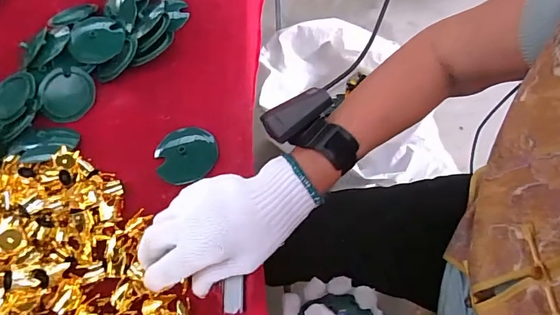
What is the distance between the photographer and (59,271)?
402 millimetres

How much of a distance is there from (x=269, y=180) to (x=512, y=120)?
0.712 ft

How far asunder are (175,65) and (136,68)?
0.050 meters

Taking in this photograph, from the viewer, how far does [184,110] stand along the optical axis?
503 millimetres

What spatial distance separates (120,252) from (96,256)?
0.092 feet

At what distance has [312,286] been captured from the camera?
449mm

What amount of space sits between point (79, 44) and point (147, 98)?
150 mm

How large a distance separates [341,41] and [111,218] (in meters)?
0.623

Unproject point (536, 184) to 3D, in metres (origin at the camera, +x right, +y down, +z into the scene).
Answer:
(0.208, 0.022, 0.324)

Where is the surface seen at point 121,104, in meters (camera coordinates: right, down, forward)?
(-0.204, -0.069, 0.517)

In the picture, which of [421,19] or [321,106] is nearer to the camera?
[321,106]

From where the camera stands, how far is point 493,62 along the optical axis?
36.7cm

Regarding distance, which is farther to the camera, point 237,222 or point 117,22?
point 117,22

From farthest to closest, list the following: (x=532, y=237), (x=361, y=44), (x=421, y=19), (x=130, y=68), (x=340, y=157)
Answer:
1. (x=421, y=19)
2. (x=361, y=44)
3. (x=130, y=68)
4. (x=340, y=157)
5. (x=532, y=237)

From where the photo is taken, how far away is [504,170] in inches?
13.51

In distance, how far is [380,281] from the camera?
0.553 meters

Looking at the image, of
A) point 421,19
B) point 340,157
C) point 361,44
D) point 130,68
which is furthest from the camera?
point 421,19

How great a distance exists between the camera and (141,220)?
431 millimetres

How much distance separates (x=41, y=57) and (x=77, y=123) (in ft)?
0.394

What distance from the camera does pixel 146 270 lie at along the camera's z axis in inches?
15.05

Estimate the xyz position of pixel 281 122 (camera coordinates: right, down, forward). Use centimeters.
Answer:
(0.1, -3.5, 39.7)

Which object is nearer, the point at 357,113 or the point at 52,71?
the point at 357,113

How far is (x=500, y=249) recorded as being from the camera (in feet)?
1.126
